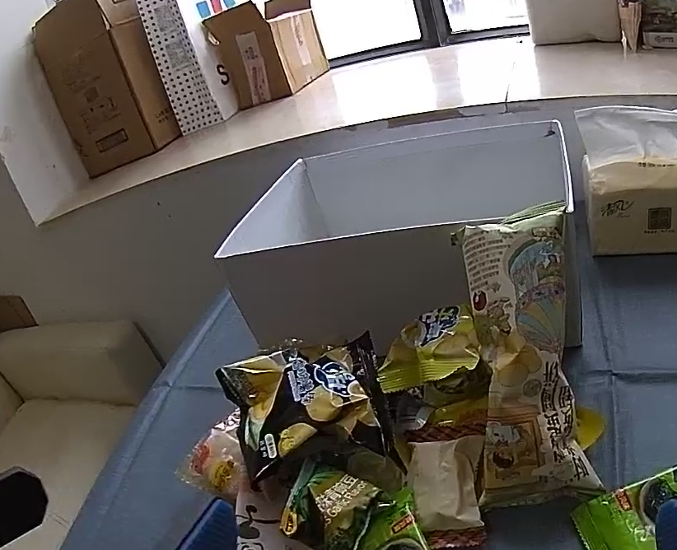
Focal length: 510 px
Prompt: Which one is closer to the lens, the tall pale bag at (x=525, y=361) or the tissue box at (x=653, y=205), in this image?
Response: tall pale bag

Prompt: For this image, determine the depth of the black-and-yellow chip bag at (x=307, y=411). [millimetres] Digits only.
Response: 304

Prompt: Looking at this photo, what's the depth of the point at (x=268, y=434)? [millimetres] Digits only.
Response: 301

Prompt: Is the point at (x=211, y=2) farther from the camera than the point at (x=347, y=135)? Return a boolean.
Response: true

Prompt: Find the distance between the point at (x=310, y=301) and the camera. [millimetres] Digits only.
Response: 413

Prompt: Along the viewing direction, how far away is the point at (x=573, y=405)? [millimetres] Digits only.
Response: 264

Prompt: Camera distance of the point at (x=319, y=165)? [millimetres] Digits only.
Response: 569

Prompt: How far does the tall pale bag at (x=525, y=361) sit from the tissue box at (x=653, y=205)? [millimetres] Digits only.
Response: 250

